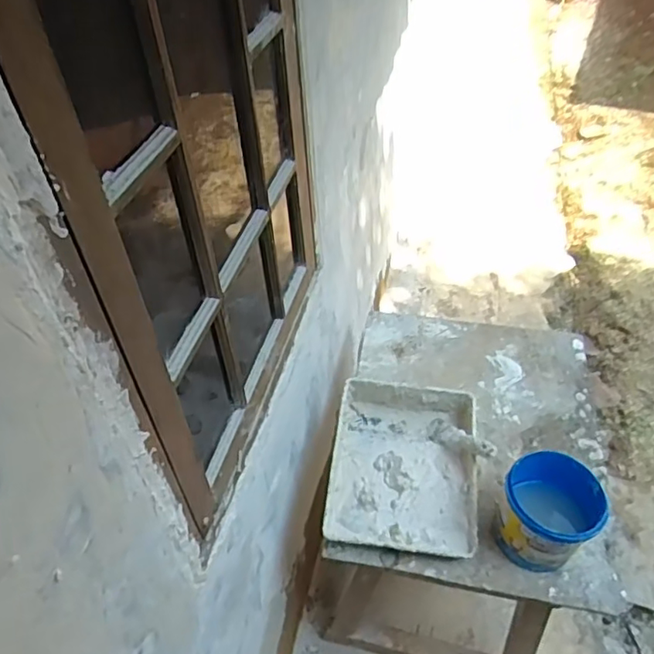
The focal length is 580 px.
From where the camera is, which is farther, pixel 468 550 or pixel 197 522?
pixel 468 550

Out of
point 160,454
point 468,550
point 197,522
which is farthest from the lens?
point 468,550

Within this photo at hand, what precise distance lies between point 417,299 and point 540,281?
1.894ft

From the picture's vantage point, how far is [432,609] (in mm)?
1473

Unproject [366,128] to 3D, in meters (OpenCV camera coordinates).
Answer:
(0.106, -0.539, 1.589)

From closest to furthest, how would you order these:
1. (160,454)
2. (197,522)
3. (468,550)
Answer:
(160,454)
(197,522)
(468,550)

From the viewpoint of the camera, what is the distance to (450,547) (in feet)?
3.450

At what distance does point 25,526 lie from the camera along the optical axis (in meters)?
0.439

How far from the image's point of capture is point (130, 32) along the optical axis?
0.516 meters

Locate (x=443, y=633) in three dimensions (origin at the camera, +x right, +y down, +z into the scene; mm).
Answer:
(289, 762, 1453)

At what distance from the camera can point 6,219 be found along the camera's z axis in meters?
0.386

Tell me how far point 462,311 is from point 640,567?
1070mm

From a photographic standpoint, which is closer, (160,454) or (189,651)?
(160,454)

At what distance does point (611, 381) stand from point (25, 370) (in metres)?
2.299

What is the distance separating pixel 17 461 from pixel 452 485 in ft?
2.940

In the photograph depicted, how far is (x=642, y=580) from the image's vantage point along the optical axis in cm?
169.0

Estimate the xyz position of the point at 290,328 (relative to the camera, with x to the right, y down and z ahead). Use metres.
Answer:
(-0.069, 0.004, 1.105)

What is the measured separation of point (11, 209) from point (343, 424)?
92.7 cm

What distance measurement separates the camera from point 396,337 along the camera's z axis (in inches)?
59.64

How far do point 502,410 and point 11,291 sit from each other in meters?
1.131

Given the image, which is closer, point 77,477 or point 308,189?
point 77,477

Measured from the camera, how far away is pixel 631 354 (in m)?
2.364

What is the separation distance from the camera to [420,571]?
1.051 metres
